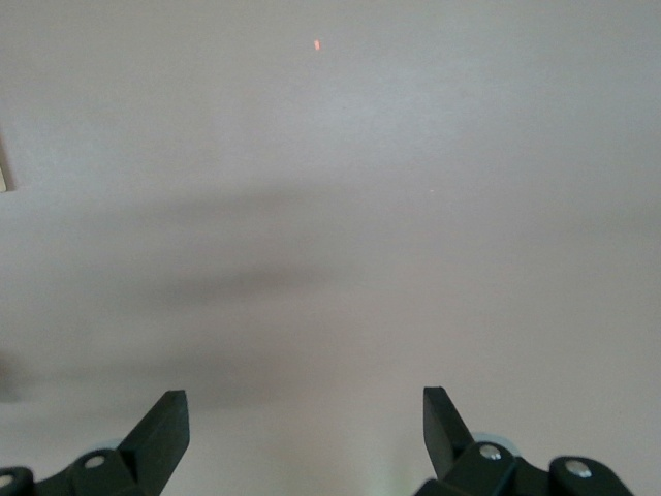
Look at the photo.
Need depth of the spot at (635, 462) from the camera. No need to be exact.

0.64 m

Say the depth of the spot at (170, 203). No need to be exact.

0.53 m

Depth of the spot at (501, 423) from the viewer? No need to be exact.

0.62 m

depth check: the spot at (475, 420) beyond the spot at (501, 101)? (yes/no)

yes

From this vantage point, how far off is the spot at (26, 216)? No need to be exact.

0.53 m

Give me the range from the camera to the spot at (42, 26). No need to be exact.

0.47 m

